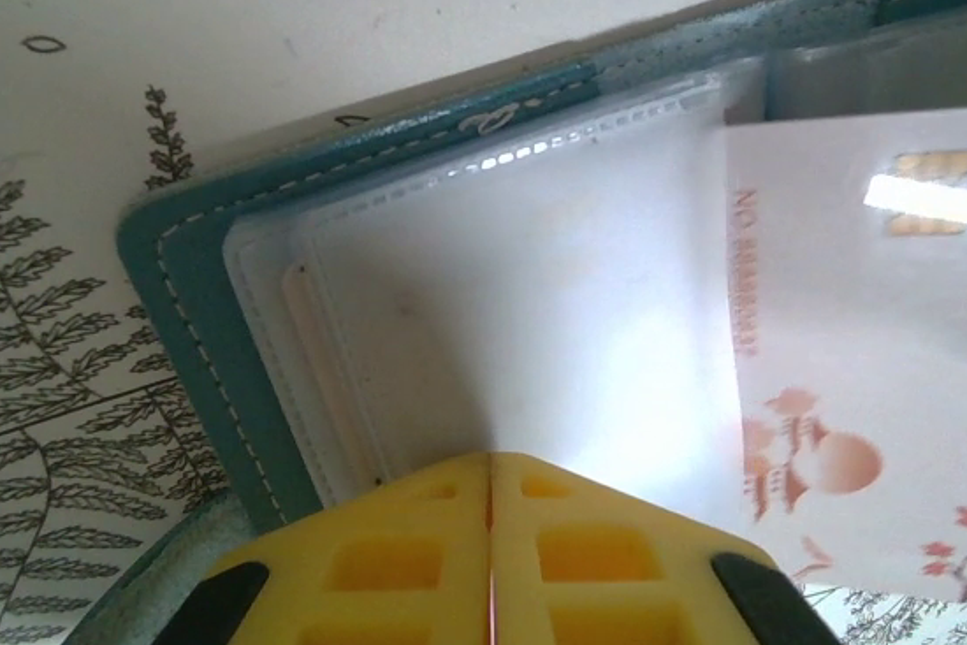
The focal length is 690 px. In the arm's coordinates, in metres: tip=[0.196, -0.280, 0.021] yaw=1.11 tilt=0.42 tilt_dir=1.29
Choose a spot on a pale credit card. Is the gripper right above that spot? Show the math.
Pale credit card: pixel (865, 338)
Where the gripper would land: (462, 442)
Error right in the image: about 0.052 m
Error up in the image: about 0.017 m
Image right, in the arm's axes = (cos(yaw), sin(yaw)) = (cos(1.11), sin(1.11)) = (0.445, 0.896)
Image up, in the arm's axes = (-sin(yaw), cos(yaw)) = (-0.896, 0.445)
Move = error right * image right + error up * image up = 0.052 * (0.445, 0.896) + 0.017 * (-0.896, 0.445) = (0.008, 0.054) m
Goal = tip + move = (0.196, -0.280) + (0.008, 0.054) = (0.204, -0.226) m
Length of the move = sqrt(0.008^2 + 0.054^2) = 0.055 m
Lined up (within 0.02 m)? 0.055 >= 0.02, so no
